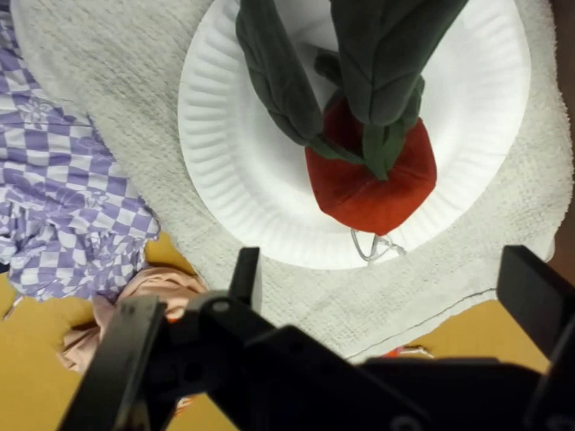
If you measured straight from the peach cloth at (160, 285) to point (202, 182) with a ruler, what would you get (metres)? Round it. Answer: about 0.25 m
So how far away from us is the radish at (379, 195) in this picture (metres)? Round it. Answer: about 0.23 m
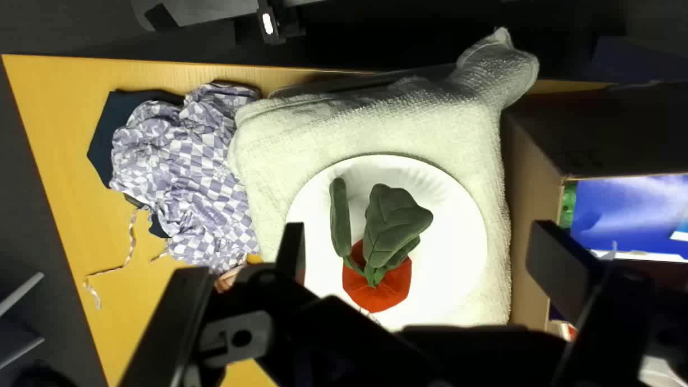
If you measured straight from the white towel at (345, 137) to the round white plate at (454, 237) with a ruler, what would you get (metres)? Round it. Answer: about 0.17 m
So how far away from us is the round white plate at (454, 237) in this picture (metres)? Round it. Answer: about 0.46 m
